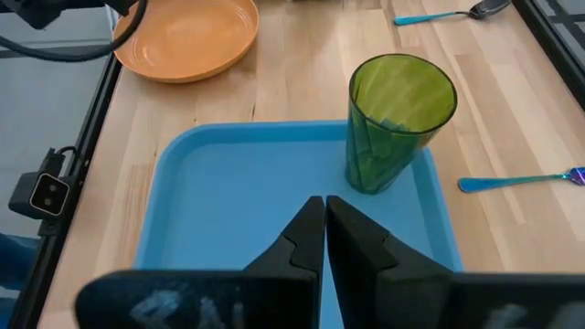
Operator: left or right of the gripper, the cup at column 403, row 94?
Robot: Right!
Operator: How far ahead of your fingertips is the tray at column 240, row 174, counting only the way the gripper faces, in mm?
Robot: 272 mm more.
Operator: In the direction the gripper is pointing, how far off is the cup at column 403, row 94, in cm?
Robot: Estimated 20.7 cm.
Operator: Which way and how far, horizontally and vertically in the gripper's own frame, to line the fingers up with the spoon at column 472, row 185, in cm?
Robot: Shift 21.9 cm to the right and 10.2 cm down.
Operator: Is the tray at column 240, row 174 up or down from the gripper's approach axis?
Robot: In the end effector's frame, pointing straight at the tray at column 240, row 174 requires the gripper to move down.
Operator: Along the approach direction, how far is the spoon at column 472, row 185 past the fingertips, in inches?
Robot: Approximately 9.7 in.
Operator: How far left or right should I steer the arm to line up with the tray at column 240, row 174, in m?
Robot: Maybe 0.078 m to the left.
